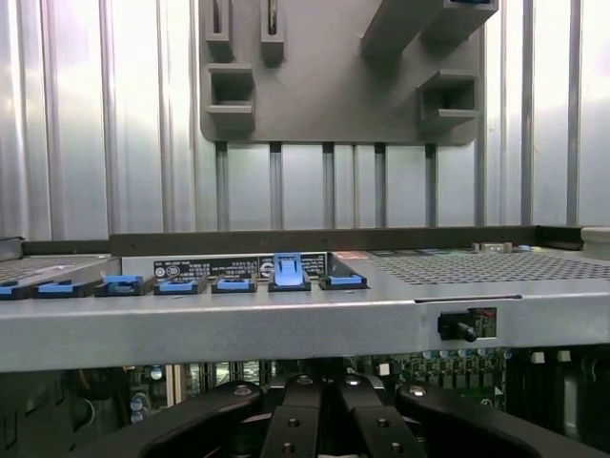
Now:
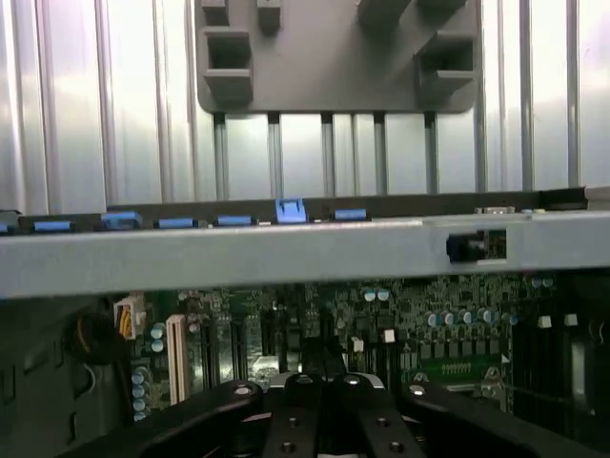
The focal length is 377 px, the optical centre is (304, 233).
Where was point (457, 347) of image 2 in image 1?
[452, 380]
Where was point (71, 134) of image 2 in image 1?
[75, 161]
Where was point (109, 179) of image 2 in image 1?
[111, 206]
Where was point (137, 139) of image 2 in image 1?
[140, 167]
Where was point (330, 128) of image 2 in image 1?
[331, 157]
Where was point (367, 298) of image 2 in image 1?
hidden
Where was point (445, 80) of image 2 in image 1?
[446, 118]
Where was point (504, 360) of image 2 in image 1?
[497, 392]
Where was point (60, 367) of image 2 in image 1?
[60, 403]
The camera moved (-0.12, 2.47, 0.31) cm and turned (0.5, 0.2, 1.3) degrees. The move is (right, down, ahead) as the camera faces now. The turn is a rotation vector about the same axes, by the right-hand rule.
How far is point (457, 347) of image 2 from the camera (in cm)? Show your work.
Same point in image 1: (452, 380)
Lens distortion: small
Without the rotation = (452, 380) rotated by (-0.5, -0.2, -1.3) degrees = (454, 380)
Disparity in y = 380 - 347 = 33 px
Pixels from centre = 380 - 233 = 147 px
Depth = (focal length × move down - pixels from centre × move ahead) / disparity = (377 × 2.47 - 147 × 0.31) / 33 = (931.19 - 45.57) / 33 = 885.62 / 33 = 26.8 cm
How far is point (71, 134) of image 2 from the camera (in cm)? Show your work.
Same point in image 1: (75, 161)
Lens distortion: small
Without the rotation = (75, 161) rotated by (-0.5, -0.2, -1.3) degrees = (72, 169)
Disparity in y = 169 - 134 = 35 px
Pixels from centre = 169 - 233 = -64 px
Depth = (focal length × move down - pixels from centre × move ahead) / disparity = (377 × 2.47 - (-64) × 0.31) / 35 = (931.19 - (-19.84)) / 35 = 951.03 / 35 = 27.2 cm
